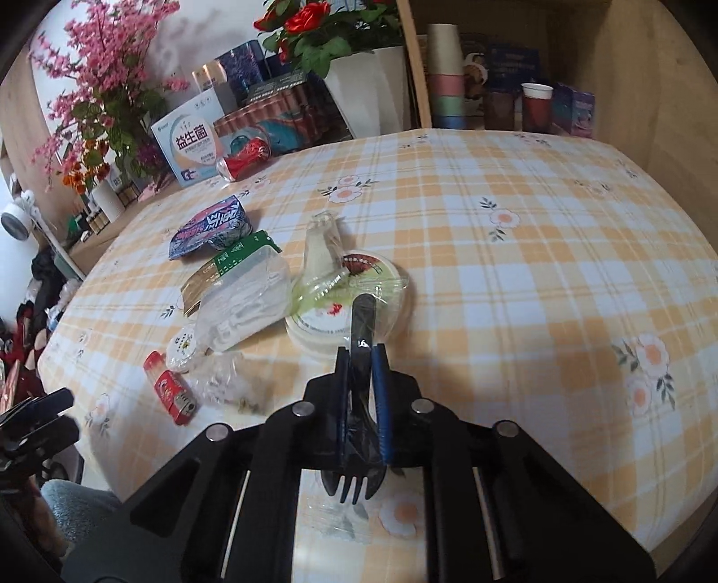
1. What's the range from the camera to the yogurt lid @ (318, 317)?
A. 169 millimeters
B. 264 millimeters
A.
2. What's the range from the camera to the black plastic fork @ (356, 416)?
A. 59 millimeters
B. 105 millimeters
B.
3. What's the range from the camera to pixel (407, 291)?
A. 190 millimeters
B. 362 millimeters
A.
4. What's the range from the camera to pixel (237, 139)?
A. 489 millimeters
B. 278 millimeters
A.
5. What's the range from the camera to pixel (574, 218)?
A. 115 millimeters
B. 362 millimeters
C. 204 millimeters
C.
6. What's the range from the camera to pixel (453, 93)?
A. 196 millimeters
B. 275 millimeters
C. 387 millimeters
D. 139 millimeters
C.
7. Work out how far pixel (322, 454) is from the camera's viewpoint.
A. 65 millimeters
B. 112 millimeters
A.
